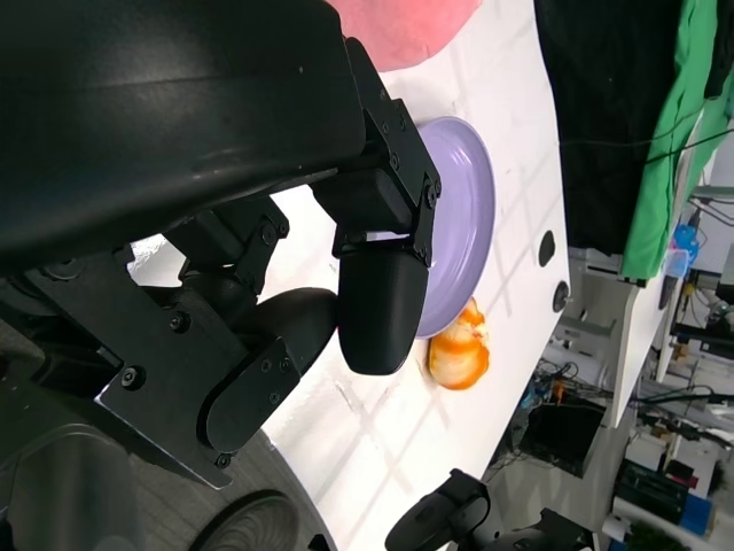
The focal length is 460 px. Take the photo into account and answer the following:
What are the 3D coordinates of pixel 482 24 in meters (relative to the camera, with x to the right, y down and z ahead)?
(0.106, -0.243, 0.437)

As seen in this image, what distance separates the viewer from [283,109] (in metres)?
0.074

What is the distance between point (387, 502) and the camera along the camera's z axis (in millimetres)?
499

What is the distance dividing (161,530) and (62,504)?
1009 mm

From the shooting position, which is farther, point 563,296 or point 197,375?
point 563,296

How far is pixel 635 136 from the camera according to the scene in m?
0.852

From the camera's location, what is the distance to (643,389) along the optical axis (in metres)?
2.771

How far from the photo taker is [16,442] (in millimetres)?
394

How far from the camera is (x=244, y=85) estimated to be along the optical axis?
6.8 centimetres

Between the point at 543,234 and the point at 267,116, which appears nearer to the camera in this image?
the point at 267,116

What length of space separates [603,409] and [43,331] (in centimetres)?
341.6

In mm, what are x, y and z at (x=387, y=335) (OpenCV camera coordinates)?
(4, 17, 128)

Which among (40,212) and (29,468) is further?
(29,468)

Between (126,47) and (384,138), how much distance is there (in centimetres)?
7.0

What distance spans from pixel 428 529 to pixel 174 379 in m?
0.217

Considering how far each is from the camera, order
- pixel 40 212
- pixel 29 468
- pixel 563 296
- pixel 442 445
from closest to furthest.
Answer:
pixel 40 212 < pixel 29 468 < pixel 442 445 < pixel 563 296

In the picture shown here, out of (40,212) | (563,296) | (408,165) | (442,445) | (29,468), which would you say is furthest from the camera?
(563,296)

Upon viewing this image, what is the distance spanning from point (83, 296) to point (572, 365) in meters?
3.162

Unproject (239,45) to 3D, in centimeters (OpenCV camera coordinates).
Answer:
(-2.0, -3.4, 6.7)

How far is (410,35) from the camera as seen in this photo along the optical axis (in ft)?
0.818

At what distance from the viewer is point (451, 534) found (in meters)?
0.251

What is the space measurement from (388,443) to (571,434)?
9.591ft

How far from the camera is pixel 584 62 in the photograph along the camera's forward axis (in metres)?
0.810
